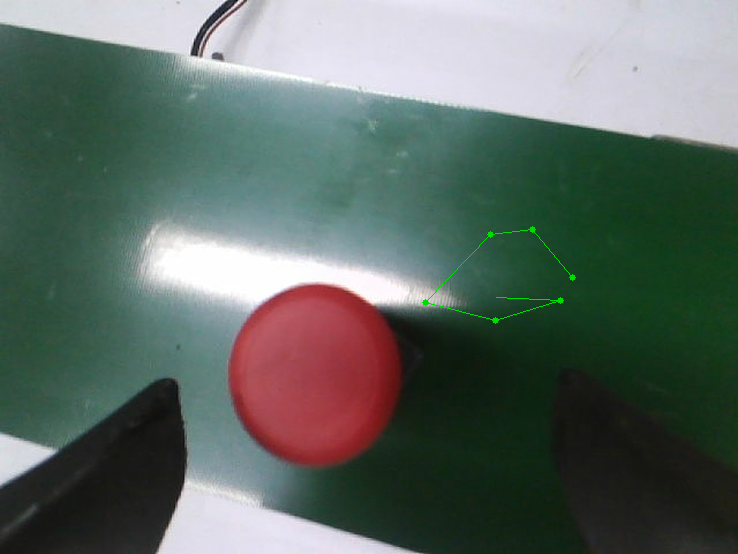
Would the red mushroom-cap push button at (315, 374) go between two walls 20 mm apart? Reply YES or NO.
NO.
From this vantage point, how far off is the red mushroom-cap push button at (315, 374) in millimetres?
119 mm.
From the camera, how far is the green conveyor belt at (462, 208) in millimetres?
198 mm.
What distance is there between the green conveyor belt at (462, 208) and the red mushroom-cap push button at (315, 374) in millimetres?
100 mm.
